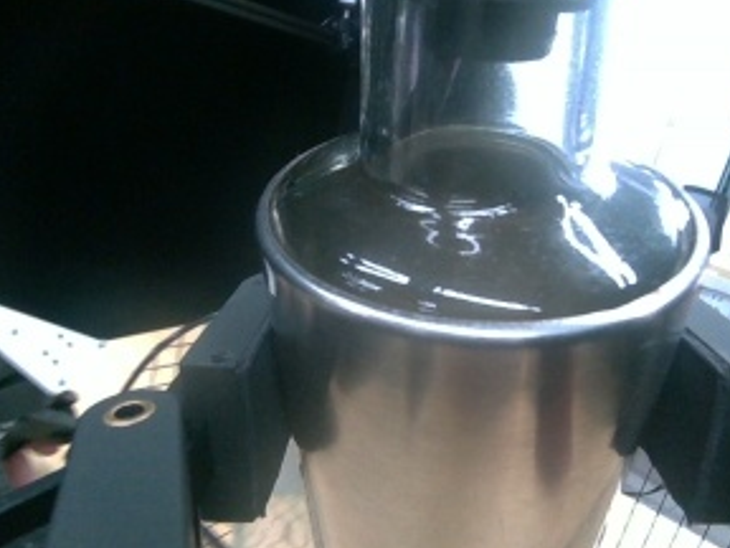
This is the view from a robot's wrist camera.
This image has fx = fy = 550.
If I'm looking through this camera, how far away is the point at <193, 409>?
A. 14.0 cm
B. 7.4 cm
B. 7.4 cm
How far away from the viewer does the point at <277, 26> sit?
A. 111.5 cm
B. 51.5 cm
C. 163.9 cm
D. 75.8 cm
D. 75.8 cm
What distance is the point at <401, 430> from the camera at?
A. 2.1 cm
B. 1.2 cm
C. 6.7 cm
D. 3.7 cm
C. 6.7 cm
Let me know the depth of the point at <685, 82>.
A. 317.5 cm
B. 156.9 cm
C. 223.2 cm
A. 317.5 cm
Which is farther from the spot the photo was taken from, the point at <678, 54> or the point at <198, 381>?
A. the point at <198, 381>
B. the point at <678, 54>
B. the point at <678, 54>
The point at <277, 26> to the point at <198, 381>, how far?
A. 77.6 cm
B. 129.7 cm
A. 77.6 cm
Quick one: depth of the point at <3, 112>?
A. 113.6 cm
B. 61.0 cm
B. 61.0 cm
